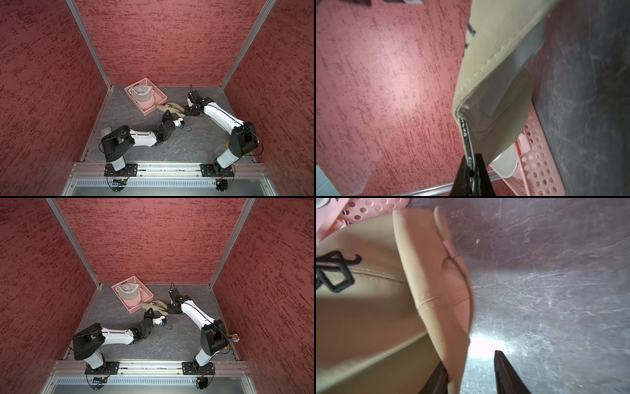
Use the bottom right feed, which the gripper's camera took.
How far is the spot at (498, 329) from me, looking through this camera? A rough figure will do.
21 centimeters.
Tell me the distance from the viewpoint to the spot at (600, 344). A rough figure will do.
18 centimeters.
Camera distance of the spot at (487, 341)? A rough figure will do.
22 centimeters.
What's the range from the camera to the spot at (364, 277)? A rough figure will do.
11 centimeters.
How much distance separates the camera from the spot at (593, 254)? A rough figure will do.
17 centimeters.
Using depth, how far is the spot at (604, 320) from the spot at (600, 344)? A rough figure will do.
4 centimeters.
